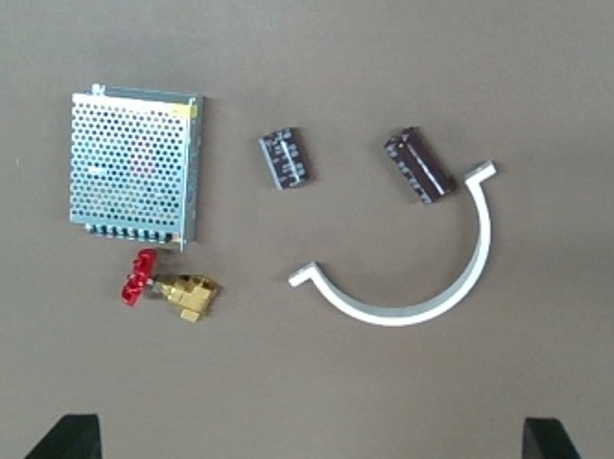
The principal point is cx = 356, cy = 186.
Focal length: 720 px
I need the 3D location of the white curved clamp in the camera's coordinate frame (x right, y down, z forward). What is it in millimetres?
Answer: (46, 111, 615)
